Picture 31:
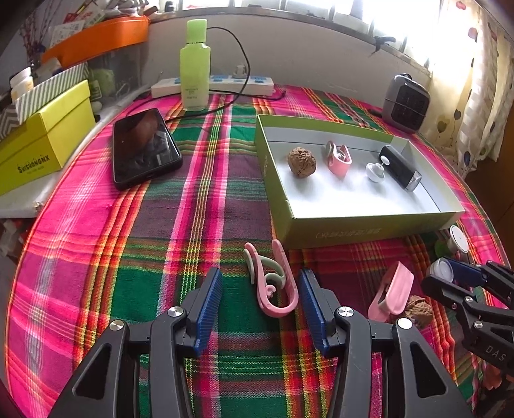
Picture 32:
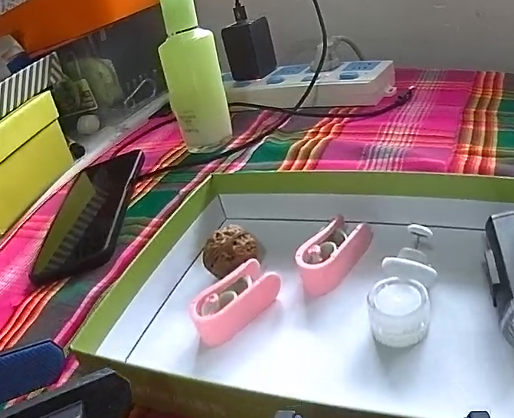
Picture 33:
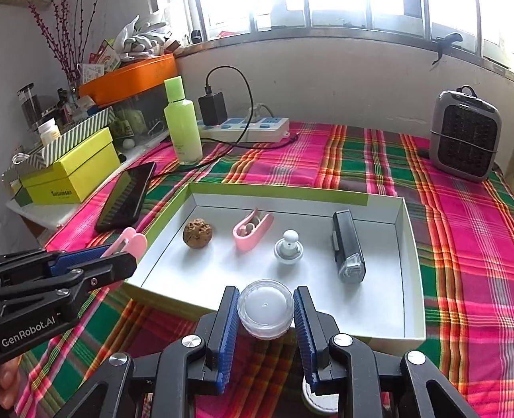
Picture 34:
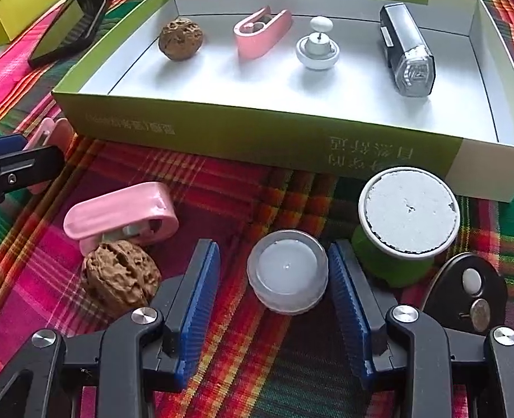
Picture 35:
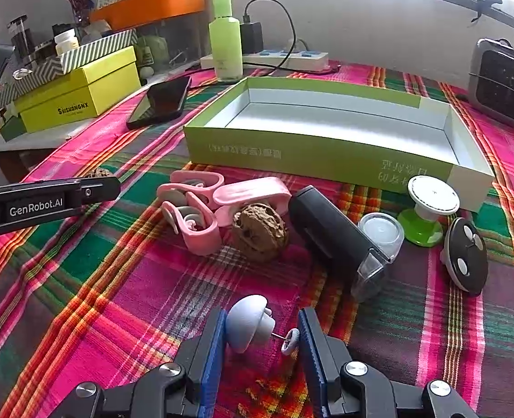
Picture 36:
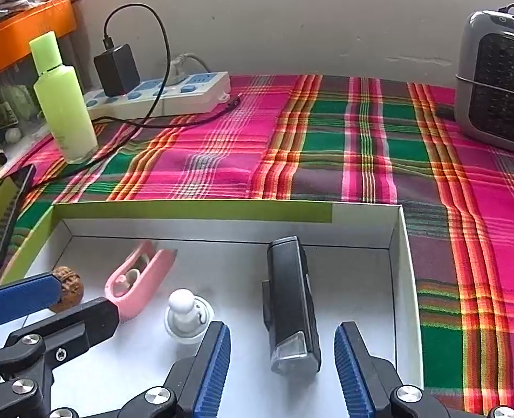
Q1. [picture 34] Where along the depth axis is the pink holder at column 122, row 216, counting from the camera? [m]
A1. I'd say 0.128 m.

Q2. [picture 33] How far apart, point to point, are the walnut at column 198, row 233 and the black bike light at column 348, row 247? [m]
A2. roughly 0.139 m

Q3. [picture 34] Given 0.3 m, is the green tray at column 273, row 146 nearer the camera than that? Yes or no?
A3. Yes.

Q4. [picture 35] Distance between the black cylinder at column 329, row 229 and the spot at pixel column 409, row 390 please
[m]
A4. The distance is about 0.085 m.

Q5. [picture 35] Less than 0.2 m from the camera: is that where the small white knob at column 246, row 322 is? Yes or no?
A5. Yes.

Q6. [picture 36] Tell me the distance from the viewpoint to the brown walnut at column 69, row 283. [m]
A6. Its depth is about 0.178 m.

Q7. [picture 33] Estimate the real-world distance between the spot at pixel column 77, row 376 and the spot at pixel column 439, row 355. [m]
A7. That's roughly 0.305 m.

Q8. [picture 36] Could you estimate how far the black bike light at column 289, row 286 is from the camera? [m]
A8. About 0.148 m from the camera.

